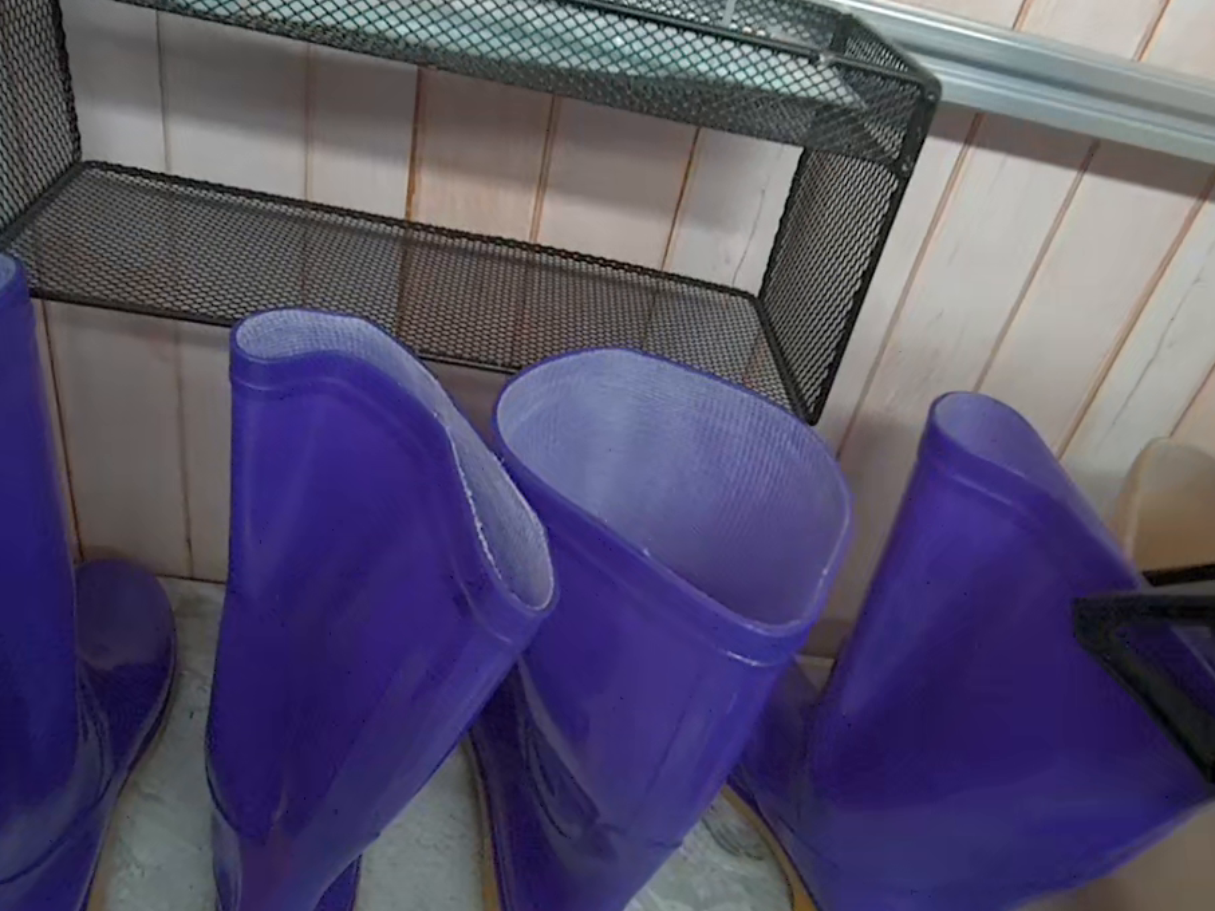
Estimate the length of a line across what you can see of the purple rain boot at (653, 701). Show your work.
Real span ≈ 18.6 cm
Edge pixels: (639, 888), (679, 366)
Apparent span = √((679 − 639)² + (888 − 366)²) = 524 px
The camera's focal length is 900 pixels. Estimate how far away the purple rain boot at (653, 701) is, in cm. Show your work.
Distance = focal length × real span ÷ apparent span = 900 × 18.6 ÷ 524 = 31.9 cm
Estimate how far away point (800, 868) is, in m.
0.459
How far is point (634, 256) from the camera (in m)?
0.487
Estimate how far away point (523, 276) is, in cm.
43.4
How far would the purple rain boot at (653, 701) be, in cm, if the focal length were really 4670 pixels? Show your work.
Distance = focal length × real span ÷ apparent span = 4670 × 18.6 ÷ 524 = 165.8 cm
